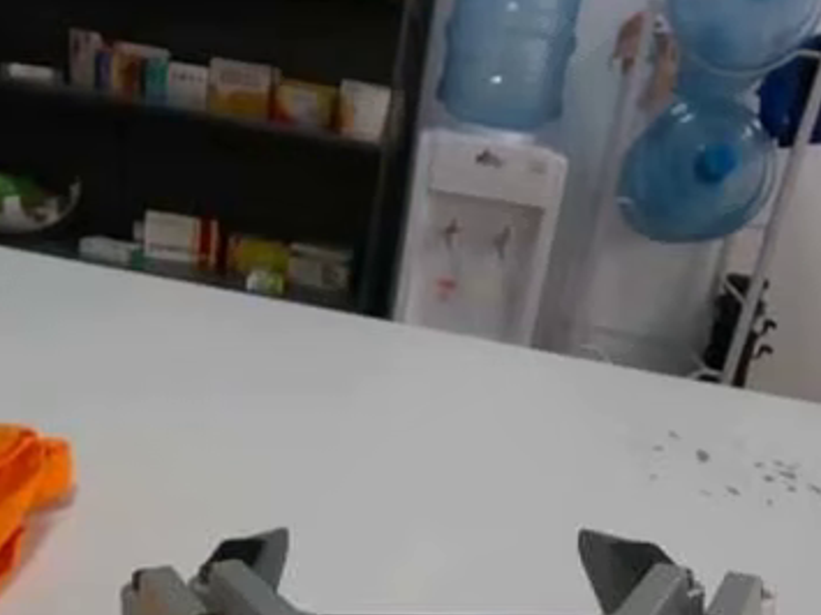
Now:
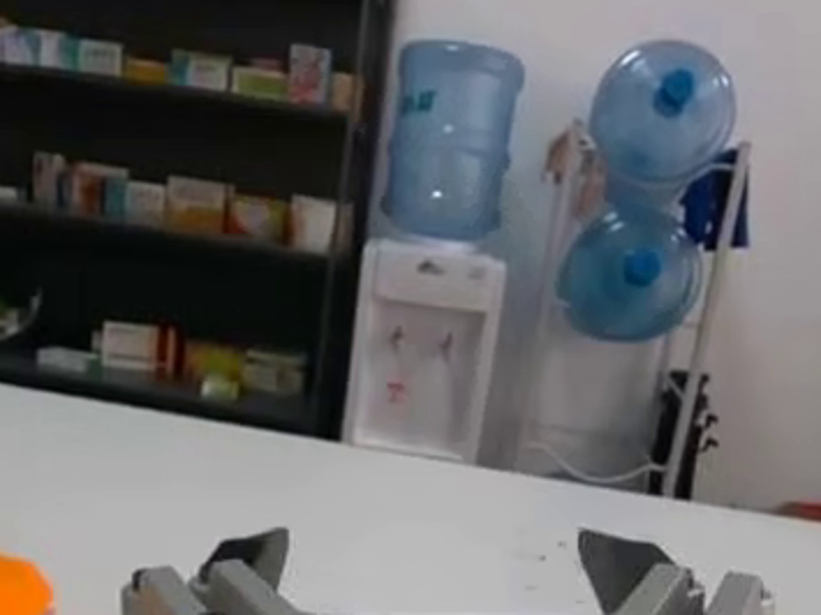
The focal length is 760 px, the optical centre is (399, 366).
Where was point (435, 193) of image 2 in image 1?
[495, 78]
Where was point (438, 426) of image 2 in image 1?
[489, 325]
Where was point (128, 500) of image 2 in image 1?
[226, 377]
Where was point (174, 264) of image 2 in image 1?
[217, 153]
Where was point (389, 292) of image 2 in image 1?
[444, 184]
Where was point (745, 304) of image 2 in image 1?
[813, 206]
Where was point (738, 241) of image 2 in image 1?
[818, 137]
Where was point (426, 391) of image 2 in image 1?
[479, 289]
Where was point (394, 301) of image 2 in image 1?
[449, 194]
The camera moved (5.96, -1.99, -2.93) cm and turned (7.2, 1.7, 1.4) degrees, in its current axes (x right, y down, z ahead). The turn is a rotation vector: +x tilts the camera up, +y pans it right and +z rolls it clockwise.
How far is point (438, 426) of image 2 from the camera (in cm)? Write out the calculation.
Match in image 1: (489, 325)
Lens distortion: small
With the camera's turn undone = (489, 325) rotated by (-7.2, -1.7, -1.4) degrees = (466, 419)
Shift in x = 466 - 438 = 28 px
Pixels from centre = 466 - 399 = 67 px
Depth = (focal length × move right - pixels from centre × move ahead) / shift = (760 × 5.96 - 67 × (-2.93)) / 28 = (4529.6 - (-196.31)) / 28 = 4725.91 / 28 = 168.8 cm
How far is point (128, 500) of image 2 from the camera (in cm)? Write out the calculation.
Match in image 1: (226, 377)
Lens distortion: small
With the camera's turn undone = (226, 377) rotated by (-7.2, -1.7, -1.4) degrees = (202, 478)
Shift in x = 202 - 128 = 74 px
Pixels from centre = 202 - 399 = -197 px
Depth = (focal length × move right - pixels from centre × move ahead) / shift = (760 × 5.96 - (-197) × (-2.93)) / 74 = (4529.6 - 577.21) / 74 = 3952.39 / 74 = 53.4 cm
